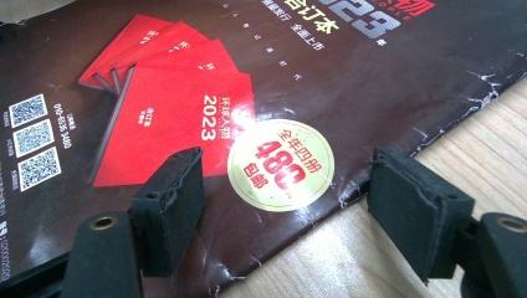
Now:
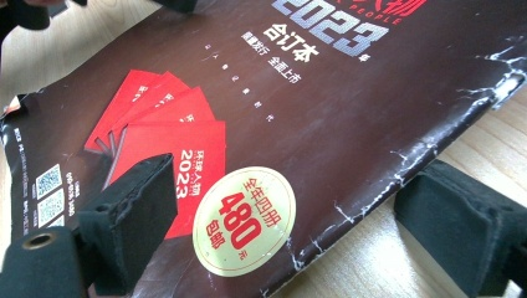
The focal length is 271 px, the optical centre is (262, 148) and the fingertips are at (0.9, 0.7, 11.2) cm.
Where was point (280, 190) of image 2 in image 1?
[317, 143]
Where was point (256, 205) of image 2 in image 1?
[296, 153]
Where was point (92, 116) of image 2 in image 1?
[89, 51]
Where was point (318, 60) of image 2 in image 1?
[339, 34]
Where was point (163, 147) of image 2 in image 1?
[181, 91]
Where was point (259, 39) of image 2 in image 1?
[280, 6]
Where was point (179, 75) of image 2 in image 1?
[195, 26]
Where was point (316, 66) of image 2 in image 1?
[337, 39]
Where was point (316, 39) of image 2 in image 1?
[335, 15]
